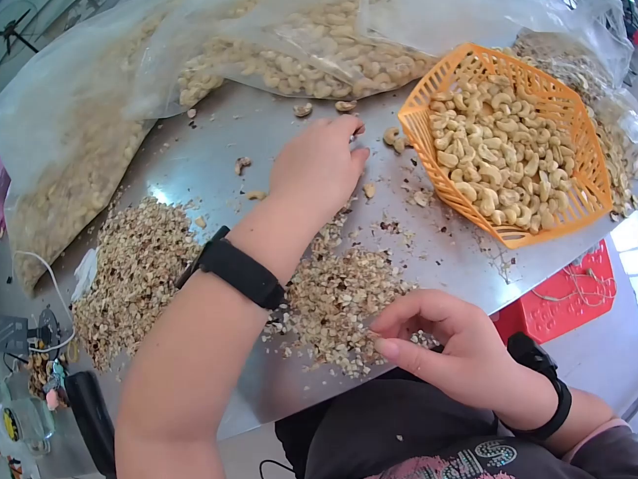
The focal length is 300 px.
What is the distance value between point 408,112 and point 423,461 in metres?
0.323

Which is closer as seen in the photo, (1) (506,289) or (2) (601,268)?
(1) (506,289)

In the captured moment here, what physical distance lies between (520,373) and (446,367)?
2.55 inches

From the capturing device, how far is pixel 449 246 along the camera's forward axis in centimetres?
28.4

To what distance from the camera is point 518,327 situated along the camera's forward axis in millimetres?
457

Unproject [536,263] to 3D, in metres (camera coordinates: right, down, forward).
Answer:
(0.234, 0.020, 0.265)

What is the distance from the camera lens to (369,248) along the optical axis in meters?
0.294

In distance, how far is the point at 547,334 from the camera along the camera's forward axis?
43.6cm

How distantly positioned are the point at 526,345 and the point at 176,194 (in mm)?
424

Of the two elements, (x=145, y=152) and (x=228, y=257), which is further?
(x=145, y=152)

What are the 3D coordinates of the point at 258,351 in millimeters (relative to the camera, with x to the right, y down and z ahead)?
(-65, 112, 291)

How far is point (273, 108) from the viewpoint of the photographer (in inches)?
13.86

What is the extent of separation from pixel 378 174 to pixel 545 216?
0.187 m

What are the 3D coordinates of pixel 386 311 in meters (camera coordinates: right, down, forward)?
(0.045, 0.049, 0.196)

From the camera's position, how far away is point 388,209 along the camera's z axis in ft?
0.989

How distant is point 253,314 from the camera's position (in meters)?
0.198

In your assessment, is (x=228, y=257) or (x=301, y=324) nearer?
(x=228, y=257)

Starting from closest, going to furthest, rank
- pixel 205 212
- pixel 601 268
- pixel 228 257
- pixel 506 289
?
pixel 228 257 → pixel 506 289 → pixel 205 212 → pixel 601 268

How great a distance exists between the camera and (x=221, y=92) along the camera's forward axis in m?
0.374

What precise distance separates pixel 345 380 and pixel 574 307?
0.498 meters

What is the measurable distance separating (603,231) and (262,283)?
40.5cm

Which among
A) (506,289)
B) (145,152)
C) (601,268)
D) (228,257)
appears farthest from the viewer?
(601,268)

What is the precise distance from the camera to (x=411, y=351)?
179 millimetres
